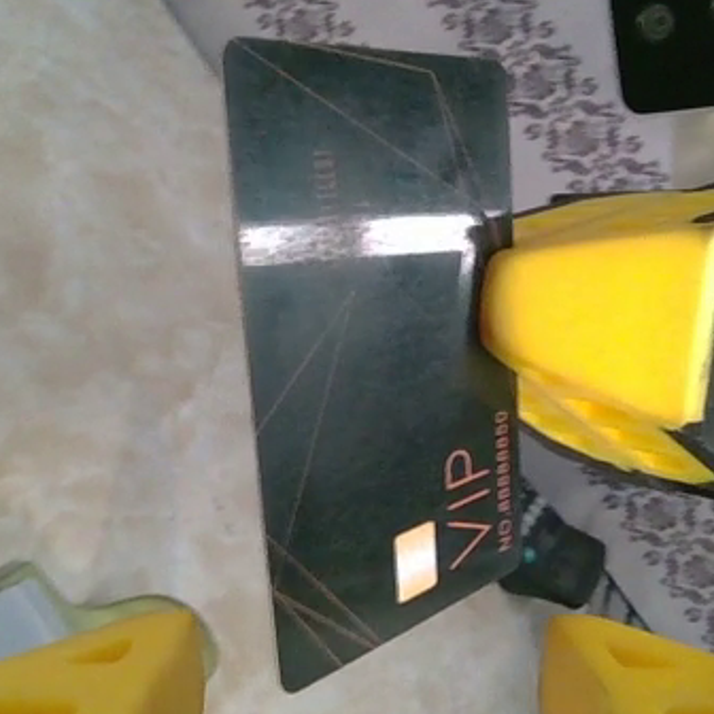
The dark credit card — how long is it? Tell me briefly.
Estimated 84mm.
